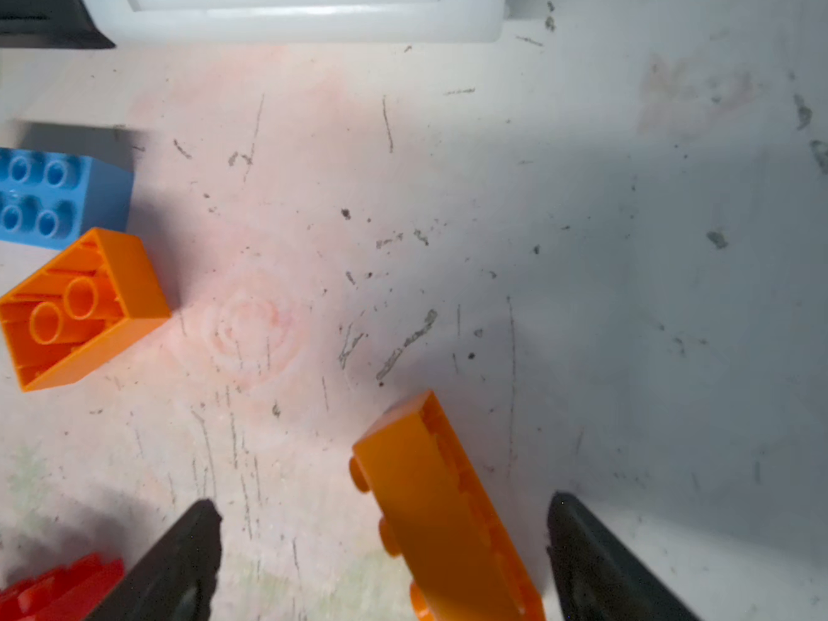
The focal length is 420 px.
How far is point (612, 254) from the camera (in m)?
0.127
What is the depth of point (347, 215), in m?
0.148
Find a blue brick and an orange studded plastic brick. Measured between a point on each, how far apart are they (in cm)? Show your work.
Blue brick: at (24, 197), depth: about 15.8 cm
Orange studded plastic brick: at (87, 304), depth: about 14.9 cm
Gap across the image: about 4.7 cm
Depth gap = 15.8 - 14.9 = 0.9 cm
Total distance = sqrt(gap across the image^2 + depth gap^2) = sqrt(4.7^2 + 0.9^2) = 4.8 cm
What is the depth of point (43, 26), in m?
0.144
